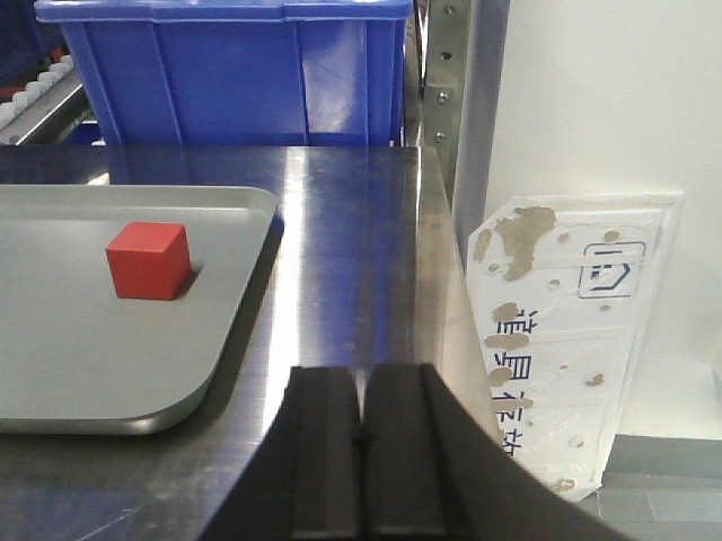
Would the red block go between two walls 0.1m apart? yes
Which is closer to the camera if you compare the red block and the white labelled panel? the red block
